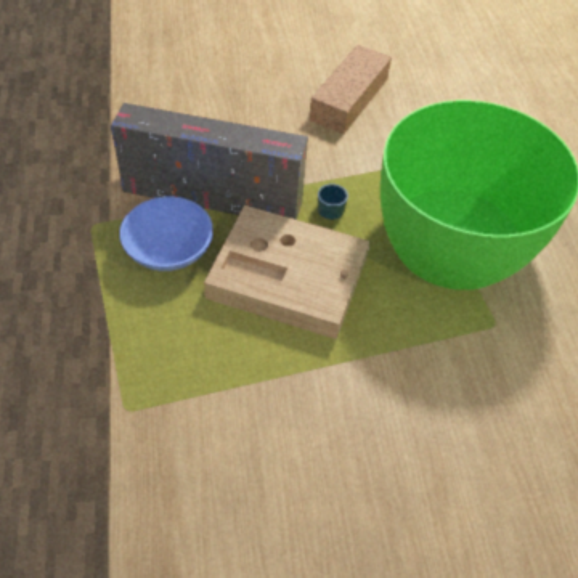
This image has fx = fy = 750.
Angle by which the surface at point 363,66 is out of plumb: 90 deg
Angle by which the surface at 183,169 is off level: 90 deg
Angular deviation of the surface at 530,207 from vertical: 19 deg
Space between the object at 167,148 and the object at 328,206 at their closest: 0.018 m
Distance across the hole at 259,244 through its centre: 0.020 m
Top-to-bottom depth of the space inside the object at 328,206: 0.021 m
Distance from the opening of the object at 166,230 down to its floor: 0.032 m
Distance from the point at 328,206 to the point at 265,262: 0.114 m
